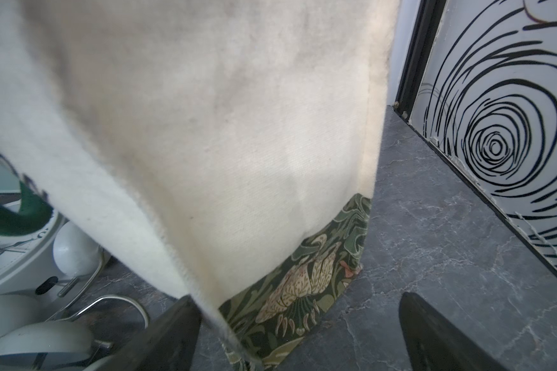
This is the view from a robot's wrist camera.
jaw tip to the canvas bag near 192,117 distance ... 83 mm
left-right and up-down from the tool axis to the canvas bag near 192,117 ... left 34 mm, then up 75 mm
